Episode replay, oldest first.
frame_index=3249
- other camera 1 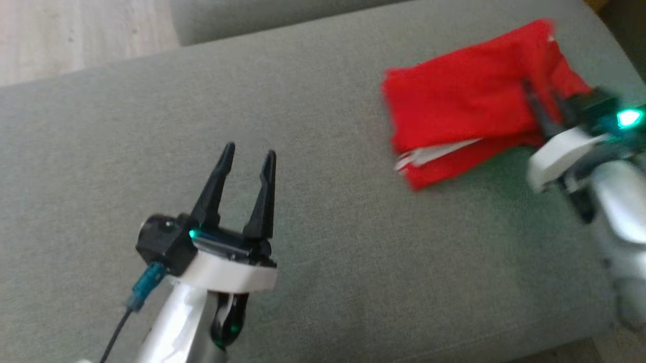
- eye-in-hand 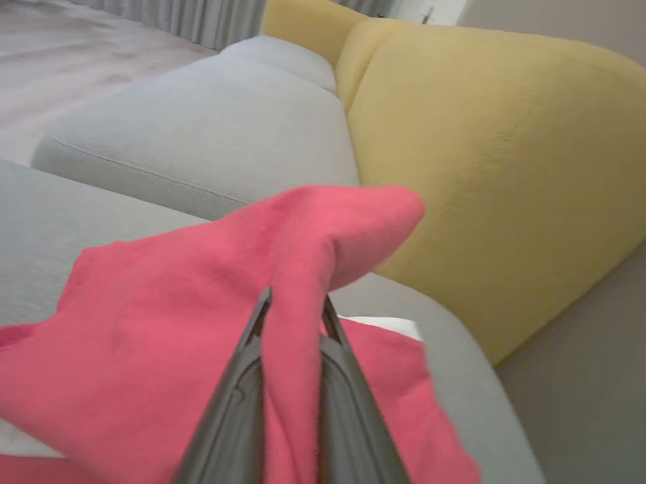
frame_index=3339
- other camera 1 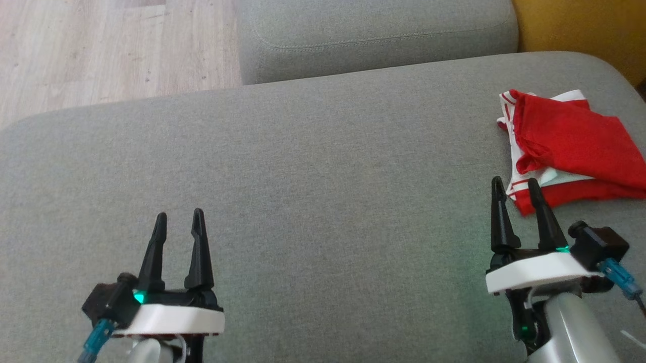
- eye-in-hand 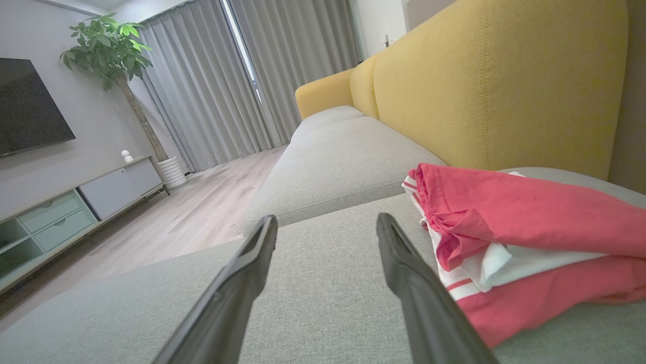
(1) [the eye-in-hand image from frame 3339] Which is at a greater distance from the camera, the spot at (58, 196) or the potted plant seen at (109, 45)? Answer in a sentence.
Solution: Seen from the camera, of the spot at (58, 196) and the potted plant seen at (109, 45) the further one is the potted plant seen at (109, 45).
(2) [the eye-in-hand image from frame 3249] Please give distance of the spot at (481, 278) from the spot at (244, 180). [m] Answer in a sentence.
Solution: The actual distance between the spot at (481, 278) and the spot at (244, 180) is close to 0.387 metres.
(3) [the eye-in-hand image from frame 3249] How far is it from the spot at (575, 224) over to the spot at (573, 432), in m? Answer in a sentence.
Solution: The vector from the spot at (575, 224) to the spot at (573, 432) has a length of 0.306 metres.
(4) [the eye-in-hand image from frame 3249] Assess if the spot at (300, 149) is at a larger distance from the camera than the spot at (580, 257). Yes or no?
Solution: yes
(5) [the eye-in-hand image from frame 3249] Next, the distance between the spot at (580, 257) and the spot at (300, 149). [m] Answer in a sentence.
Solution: The Euclidean distance from the spot at (580, 257) to the spot at (300, 149) measures 0.488 metres.
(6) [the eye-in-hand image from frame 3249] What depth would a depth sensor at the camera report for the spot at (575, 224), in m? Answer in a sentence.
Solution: Along the camera's viewing axis, the spot at (575, 224) is 0.456 metres out.
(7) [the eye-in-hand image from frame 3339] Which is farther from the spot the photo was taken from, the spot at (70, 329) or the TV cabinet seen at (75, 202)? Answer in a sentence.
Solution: Looking at the spot at (70, 329) and the TV cabinet seen at (75, 202), the one further back is the TV cabinet seen at (75, 202).
